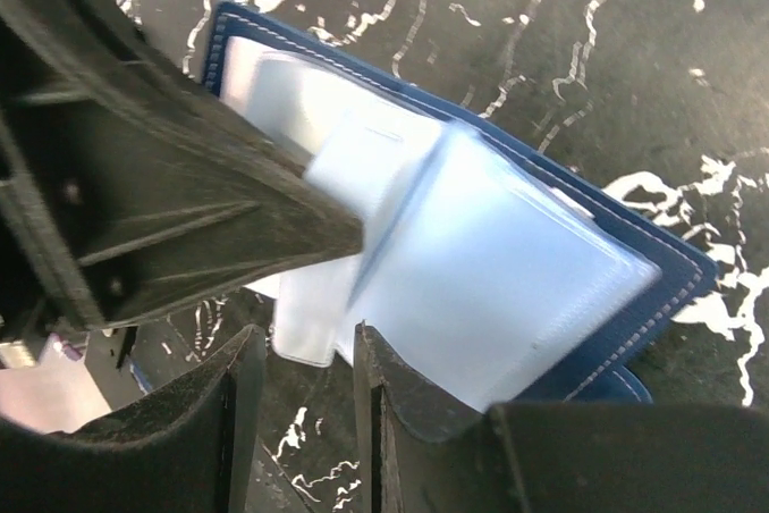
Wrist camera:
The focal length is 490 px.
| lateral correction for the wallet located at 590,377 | Right 9 centimeters. |
